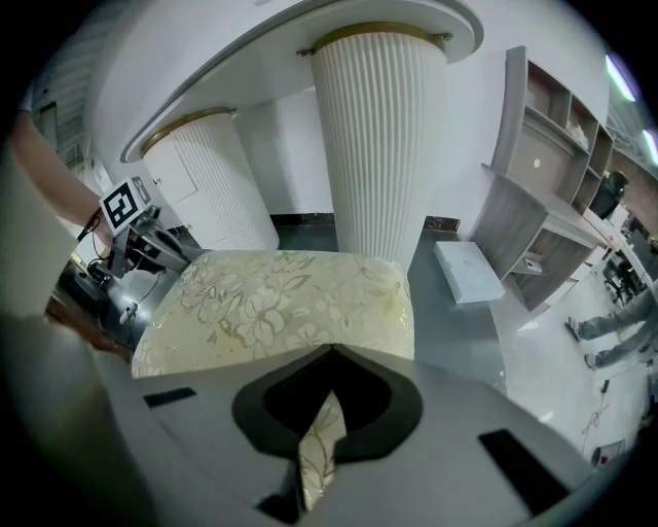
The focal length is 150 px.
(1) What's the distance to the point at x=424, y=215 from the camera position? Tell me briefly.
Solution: 0.369 meters.
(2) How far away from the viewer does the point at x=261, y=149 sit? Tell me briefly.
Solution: Looks like 0.678 meters.
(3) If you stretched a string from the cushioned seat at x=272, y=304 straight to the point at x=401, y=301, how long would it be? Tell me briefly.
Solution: The distance is about 0.116 meters.
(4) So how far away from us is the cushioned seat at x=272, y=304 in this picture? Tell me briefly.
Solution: Somewhere near 0.136 meters.
